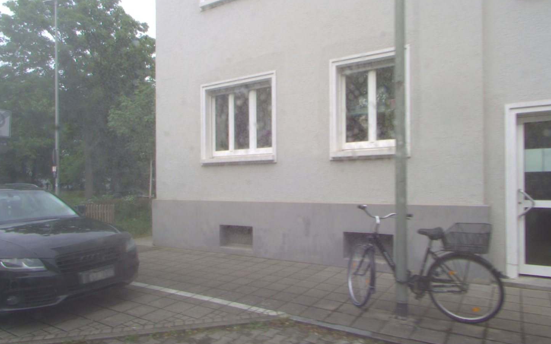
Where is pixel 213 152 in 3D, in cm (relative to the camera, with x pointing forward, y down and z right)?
(791, -38, -130)

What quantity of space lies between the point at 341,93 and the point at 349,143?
832mm

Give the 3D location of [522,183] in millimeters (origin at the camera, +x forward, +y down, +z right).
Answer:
(4984, 145, 3366)

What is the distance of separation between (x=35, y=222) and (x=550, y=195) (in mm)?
6636

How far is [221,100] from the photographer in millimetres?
8286

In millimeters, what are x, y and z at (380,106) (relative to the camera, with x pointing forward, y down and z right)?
(6359, -1077, 1800)

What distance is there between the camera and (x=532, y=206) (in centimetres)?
492

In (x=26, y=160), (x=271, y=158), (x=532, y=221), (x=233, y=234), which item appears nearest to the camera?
(x=532, y=221)

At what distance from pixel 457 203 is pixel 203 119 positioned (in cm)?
506

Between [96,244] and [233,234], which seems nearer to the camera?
[96,244]

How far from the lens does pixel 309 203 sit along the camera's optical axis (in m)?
6.35

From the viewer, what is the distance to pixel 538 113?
191 inches

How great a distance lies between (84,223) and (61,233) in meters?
0.55

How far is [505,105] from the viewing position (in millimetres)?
5005

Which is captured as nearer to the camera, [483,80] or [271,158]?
[483,80]

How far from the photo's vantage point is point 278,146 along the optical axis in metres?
6.81

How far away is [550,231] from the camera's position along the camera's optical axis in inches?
190

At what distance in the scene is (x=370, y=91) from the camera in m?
6.09

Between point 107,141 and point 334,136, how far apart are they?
28.0 metres

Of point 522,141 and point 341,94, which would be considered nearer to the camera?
point 522,141

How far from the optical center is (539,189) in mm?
4908

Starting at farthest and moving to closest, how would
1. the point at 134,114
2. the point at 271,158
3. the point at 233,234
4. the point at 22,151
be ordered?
the point at 22,151 → the point at 134,114 → the point at 233,234 → the point at 271,158

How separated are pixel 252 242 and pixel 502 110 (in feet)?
15.5
